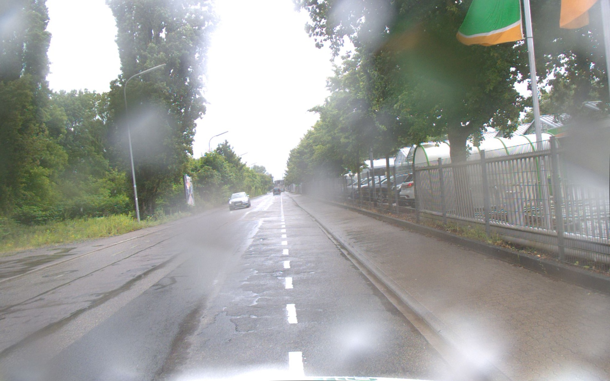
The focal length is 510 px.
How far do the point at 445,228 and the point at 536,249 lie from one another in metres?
3.84

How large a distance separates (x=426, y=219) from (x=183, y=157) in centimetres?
3579

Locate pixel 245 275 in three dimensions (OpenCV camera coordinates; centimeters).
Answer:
(-115, 150, 915)

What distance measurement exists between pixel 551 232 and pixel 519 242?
150 cm

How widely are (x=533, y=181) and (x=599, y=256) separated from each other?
2.07m

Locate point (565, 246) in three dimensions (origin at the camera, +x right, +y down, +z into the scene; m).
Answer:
(3.52, 0.78, 7.05)

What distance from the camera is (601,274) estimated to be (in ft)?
19.7

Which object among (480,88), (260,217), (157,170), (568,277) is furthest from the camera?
(157,170)

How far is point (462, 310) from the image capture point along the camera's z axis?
19.4ft

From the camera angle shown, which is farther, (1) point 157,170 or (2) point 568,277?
(1) point 157,170

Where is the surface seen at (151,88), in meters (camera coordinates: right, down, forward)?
(-14.19, -8.48, 45.98)

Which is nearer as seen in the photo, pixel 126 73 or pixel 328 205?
pixel 328 205

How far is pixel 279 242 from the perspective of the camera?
47.3ft

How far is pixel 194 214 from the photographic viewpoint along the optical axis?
46713 millimetres

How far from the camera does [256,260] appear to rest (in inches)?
437

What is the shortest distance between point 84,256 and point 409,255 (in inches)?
464

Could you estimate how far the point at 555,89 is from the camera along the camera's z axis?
14466 mm

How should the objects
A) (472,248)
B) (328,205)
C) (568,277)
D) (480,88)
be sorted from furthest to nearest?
(328,205) > (480,88) > (472,248) > (568,277)

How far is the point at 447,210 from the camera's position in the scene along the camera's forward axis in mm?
12735

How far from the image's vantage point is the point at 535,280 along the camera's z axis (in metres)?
6.80

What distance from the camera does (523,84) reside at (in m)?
12.5

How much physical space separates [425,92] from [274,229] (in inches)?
373

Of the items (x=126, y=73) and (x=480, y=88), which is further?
(x=126, y=73)
